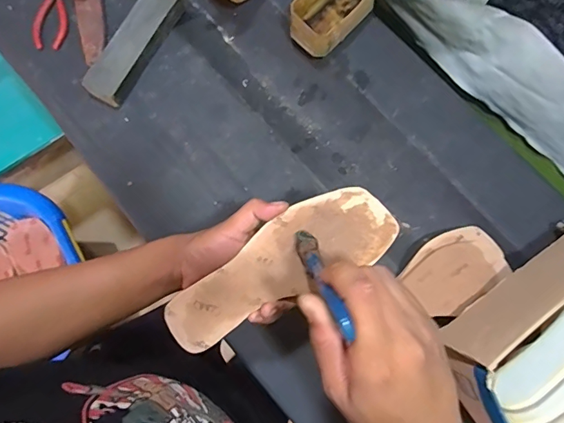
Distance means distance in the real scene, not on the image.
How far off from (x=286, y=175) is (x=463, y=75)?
52.4 centimetres

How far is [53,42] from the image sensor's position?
2.093 ft

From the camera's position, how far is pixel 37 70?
0.634 meters

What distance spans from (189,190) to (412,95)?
34.6 centimetres

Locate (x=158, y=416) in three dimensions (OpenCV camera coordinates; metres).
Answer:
(-0.094, 0.157, 0.341)

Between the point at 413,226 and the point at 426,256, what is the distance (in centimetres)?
7.7

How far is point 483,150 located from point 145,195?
1.555 feet

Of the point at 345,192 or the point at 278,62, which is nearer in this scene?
the point at 345,192

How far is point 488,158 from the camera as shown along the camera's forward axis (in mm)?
599

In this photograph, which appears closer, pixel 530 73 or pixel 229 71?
pixel 229 71

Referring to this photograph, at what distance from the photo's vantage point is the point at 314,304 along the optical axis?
270 millimetres

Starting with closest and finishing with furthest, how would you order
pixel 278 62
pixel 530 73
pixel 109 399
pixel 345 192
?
1. pixel 109 399
2. pixel 345 192
3. pixel 278 62
4. pixel 530 73

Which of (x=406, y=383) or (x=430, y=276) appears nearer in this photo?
(x=406, y=383)

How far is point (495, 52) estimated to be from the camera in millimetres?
775

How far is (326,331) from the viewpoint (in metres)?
0.273

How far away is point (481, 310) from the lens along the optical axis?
1.577 feet

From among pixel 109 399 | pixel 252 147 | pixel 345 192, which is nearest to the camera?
pixel 109 399

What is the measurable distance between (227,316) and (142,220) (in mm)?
237

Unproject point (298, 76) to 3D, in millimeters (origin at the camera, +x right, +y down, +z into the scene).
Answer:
(26, -207, 660)

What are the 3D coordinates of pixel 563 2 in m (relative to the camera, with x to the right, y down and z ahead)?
(0.403, -0.298, 0.605)

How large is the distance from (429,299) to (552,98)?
47.3cm

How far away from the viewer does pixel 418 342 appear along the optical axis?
0.257 metres

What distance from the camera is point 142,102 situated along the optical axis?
0.633 m
